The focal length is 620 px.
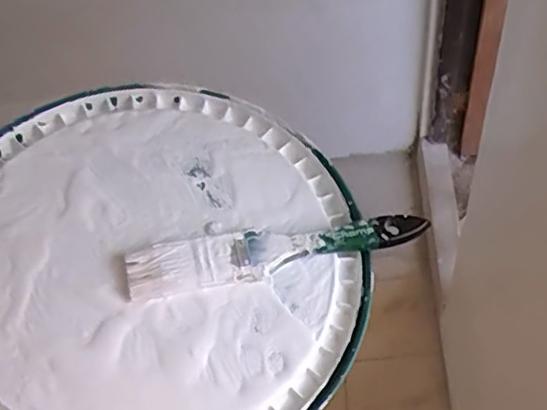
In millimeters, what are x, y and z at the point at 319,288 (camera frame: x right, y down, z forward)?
(32, 58, 422)

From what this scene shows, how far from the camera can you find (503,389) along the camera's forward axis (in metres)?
1.79

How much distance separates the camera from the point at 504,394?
1.78 m

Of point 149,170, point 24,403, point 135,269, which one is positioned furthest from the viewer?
point 149,170

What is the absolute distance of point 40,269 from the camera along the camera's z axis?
1.350 feet

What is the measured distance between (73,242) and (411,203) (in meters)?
2.30

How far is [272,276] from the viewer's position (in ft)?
1.37

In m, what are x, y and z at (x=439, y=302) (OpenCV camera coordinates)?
(0.596, 0.348, 2.169)

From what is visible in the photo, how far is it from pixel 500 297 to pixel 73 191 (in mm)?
1563

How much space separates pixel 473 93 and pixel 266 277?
2.03 meters

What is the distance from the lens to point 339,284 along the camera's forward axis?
1.401ft

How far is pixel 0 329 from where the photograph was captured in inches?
15.42

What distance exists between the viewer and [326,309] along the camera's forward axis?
414 mm

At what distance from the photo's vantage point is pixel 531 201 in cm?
152.4

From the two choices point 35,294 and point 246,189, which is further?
point 246,189

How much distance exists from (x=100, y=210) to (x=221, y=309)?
0.366 feet

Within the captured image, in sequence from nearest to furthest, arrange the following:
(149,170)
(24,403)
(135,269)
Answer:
(24,403)
(135,269)
(149,170)

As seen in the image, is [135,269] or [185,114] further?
[185,114]

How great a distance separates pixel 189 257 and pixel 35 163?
139 millimetres

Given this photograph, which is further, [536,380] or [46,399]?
[536,380]

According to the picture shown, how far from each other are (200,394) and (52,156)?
0.681ft

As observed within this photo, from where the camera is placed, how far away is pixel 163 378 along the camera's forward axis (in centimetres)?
37.7

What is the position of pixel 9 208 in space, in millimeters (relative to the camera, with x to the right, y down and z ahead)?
(-182, 4, 443)
